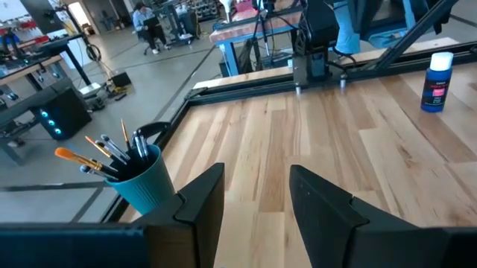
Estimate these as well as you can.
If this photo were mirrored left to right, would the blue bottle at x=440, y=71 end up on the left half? Yes.
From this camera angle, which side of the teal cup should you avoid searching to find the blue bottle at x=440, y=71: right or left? Left.
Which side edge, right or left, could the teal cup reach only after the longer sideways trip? Right.
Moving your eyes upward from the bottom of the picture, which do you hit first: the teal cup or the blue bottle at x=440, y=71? The teal cup.
